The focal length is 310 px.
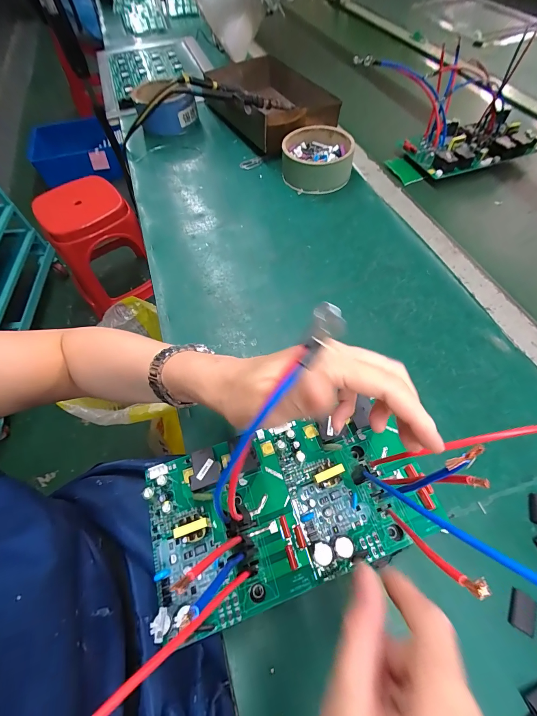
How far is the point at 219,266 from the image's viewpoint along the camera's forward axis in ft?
1.458

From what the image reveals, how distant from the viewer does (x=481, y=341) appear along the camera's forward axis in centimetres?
35.9

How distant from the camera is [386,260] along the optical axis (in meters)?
0.436

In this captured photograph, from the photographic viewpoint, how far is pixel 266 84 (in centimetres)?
69.3

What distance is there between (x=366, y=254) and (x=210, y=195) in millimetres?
297

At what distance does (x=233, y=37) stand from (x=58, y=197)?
777 mm

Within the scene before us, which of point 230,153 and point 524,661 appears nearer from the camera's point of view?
point 524,661

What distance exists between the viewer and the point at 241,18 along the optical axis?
672mm

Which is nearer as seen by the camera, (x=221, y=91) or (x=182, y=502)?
(x=182, y=502)

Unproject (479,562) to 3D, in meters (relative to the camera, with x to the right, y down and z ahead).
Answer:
(0.180, 0.173, 0.265)

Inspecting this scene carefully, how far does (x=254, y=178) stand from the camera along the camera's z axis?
0.557 meters

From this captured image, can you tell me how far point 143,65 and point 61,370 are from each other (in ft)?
3.120

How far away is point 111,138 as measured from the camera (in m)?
1.459

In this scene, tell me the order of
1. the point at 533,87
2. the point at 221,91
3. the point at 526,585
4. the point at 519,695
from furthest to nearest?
the point at 533,87 → the point at 221,91 → the point at 526,585 → the point at 519,695

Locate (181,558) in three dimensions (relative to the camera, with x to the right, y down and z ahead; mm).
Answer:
(-69, 159, 257)

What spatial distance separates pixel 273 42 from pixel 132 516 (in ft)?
3.596

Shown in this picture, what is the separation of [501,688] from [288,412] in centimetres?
27.5

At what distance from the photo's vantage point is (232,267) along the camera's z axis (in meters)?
0.443

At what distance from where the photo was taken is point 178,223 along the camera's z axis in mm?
498

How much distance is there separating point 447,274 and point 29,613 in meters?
0.505

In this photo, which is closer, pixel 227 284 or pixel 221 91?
pixel 227 284

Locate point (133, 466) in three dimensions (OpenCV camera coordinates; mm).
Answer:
(-188, 152, 447)

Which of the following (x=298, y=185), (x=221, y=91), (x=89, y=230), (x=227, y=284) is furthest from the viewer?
(x=89, y=230)
